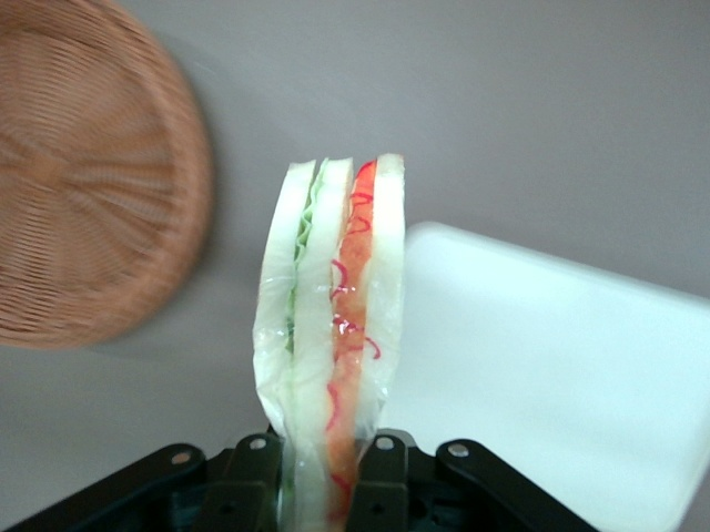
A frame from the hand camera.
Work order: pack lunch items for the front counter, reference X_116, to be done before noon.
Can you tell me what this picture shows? A black gripper holds a wrapped sandwich above a grey surface, with a round woven basket on the left and a pale tray on the right.
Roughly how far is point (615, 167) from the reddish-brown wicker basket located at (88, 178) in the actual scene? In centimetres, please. ~47.5 cm.
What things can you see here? Sandwich, wicker basket, white tray, black gripper
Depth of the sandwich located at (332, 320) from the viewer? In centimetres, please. ~12.6 cm.
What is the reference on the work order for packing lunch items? The work order reference is X_116.
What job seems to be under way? Picking up or moving a sandwich
